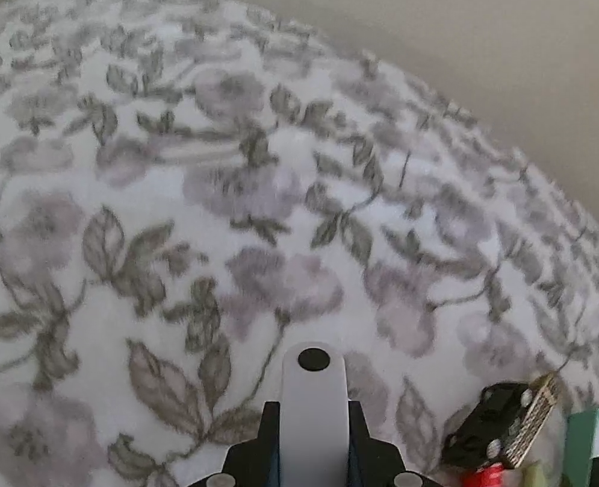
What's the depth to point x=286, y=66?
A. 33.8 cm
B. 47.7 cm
A
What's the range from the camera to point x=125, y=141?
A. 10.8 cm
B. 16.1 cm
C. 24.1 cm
C
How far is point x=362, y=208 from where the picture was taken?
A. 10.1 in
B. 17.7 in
A
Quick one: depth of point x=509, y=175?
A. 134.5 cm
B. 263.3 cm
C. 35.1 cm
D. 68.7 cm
C
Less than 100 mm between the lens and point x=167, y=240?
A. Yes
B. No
B
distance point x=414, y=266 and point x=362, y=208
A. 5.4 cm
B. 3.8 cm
A
